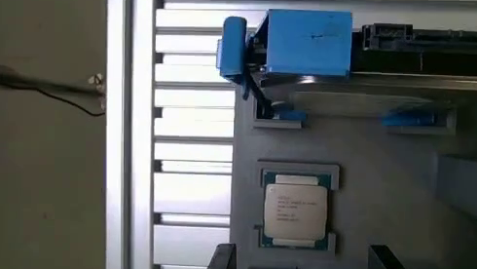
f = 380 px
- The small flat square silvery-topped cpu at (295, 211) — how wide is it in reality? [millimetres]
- 43 mm
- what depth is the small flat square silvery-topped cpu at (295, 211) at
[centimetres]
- 25.9 cm
